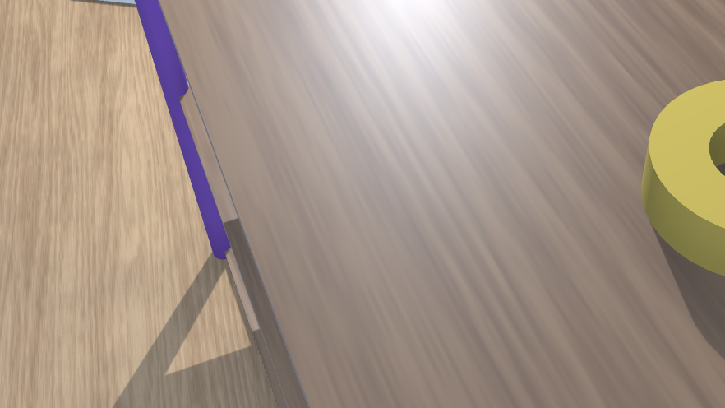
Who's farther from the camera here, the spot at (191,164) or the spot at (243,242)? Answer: the spot at (191,164)
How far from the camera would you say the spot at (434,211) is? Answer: 12.2 in
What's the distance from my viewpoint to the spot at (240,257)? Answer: 19.1 in
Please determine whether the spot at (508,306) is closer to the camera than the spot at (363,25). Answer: yep
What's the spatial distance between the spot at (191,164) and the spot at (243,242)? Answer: 5.2 in
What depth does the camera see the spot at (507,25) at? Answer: 14.5 in
